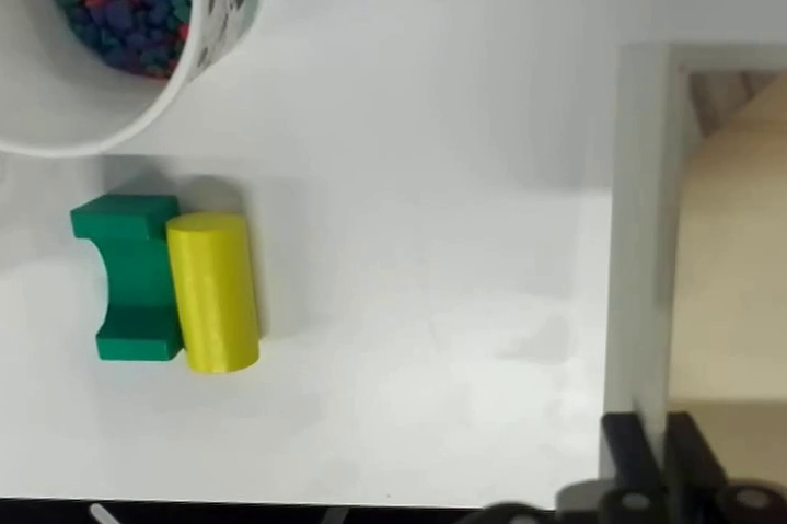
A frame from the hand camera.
If you ran np.fliplr on the photo, which side would the green block at x=138, y=289 appear on, left or right?
right

After turning this image 90 degrees to the right, is the yellow cylinder at x=213, y=293 in the bottom or top half?
top

